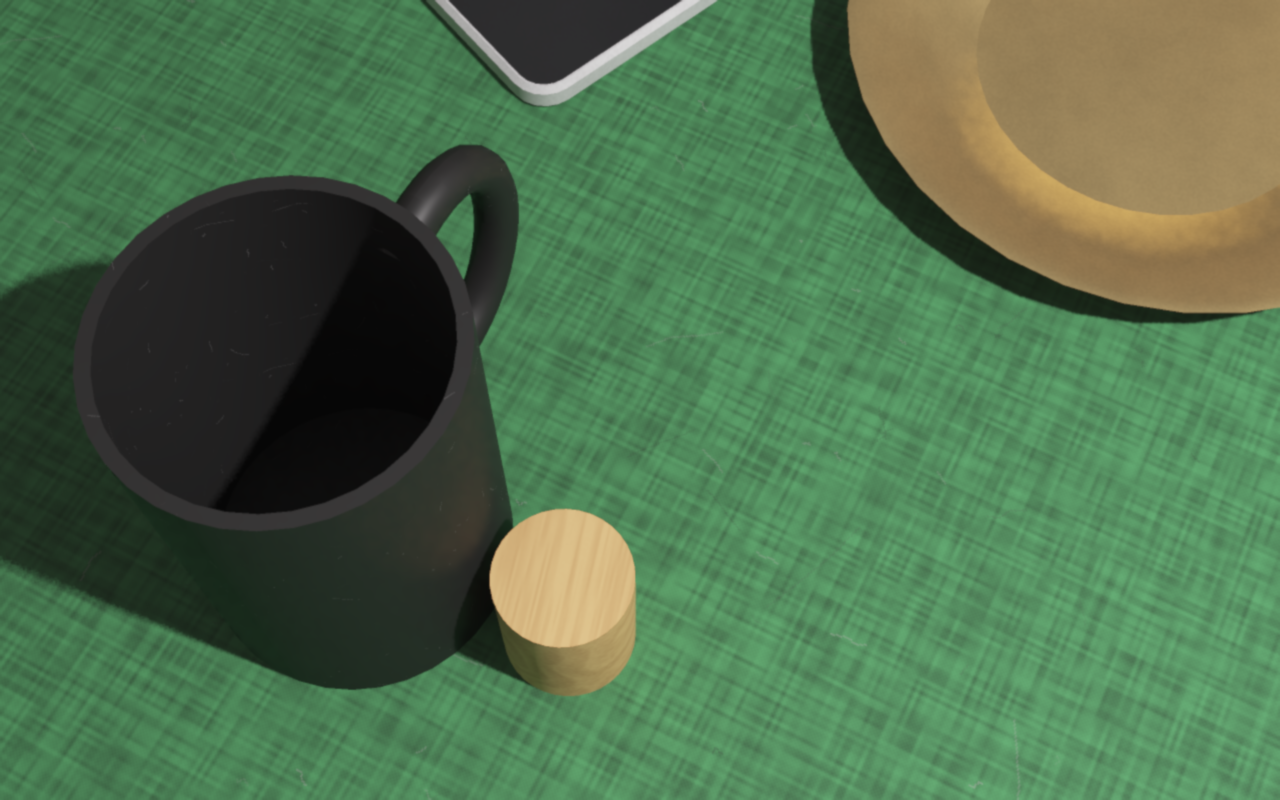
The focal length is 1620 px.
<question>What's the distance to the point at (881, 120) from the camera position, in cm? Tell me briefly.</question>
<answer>It's 40.2 cm away.</answer>
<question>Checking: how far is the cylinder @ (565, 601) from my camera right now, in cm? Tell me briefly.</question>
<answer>Estimated at 32.9 cm.</answer>
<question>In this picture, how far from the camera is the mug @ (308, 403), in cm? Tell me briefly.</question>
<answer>37.5 cm.</answer>
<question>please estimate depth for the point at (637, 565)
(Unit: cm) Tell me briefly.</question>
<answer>Close to 37.1 cm.</answer>
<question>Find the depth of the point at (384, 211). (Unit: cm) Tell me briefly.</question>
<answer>About 29.6 cm from the camera.</answer>
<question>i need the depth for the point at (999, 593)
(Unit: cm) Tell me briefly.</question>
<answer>About 36.9 cm.</answer>
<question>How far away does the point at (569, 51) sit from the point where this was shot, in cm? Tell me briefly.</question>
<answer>The depth is 42.3 cm.</answer>
